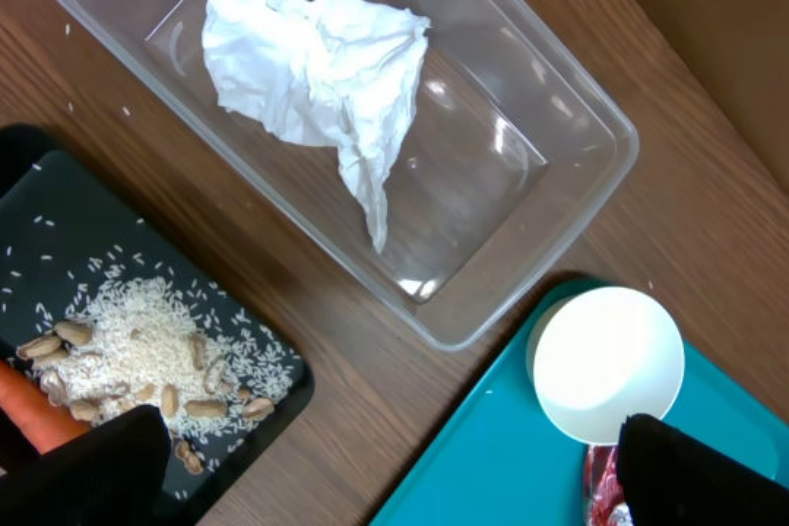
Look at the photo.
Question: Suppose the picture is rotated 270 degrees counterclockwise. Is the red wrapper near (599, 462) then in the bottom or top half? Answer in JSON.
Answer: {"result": "bottom"}

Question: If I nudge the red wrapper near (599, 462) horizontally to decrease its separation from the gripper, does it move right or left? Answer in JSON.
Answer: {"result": "left"}

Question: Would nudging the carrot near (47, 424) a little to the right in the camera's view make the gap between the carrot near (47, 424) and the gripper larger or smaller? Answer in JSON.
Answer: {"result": "smaller"}

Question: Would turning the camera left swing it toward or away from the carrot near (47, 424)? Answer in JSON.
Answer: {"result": "toward"}

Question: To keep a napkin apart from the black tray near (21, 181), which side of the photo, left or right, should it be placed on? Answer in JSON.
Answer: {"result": "right"}

